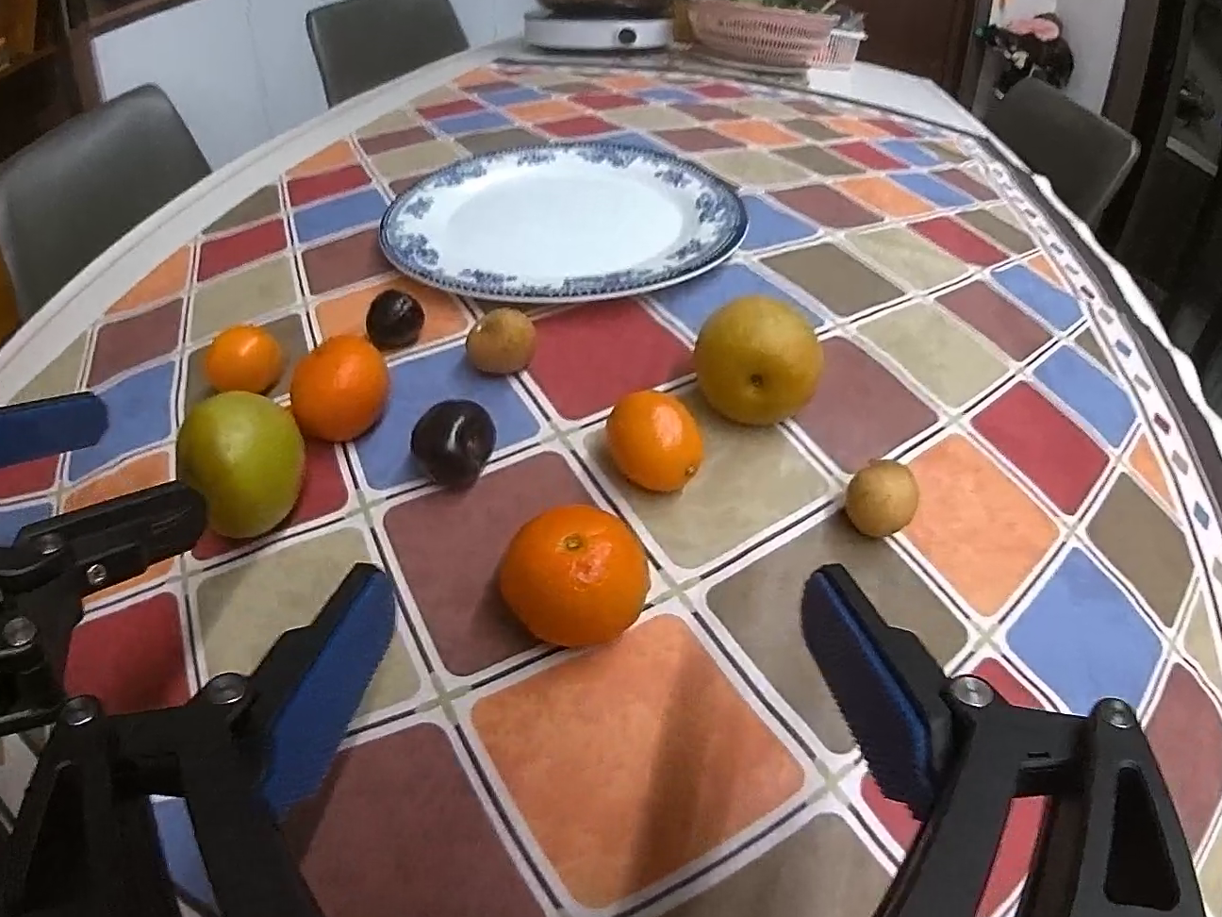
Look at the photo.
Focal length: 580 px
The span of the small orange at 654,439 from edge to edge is 0.032 metres.
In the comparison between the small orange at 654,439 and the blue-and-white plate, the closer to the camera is the small orange.
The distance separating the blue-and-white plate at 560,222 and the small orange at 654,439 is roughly 0.196 metres.
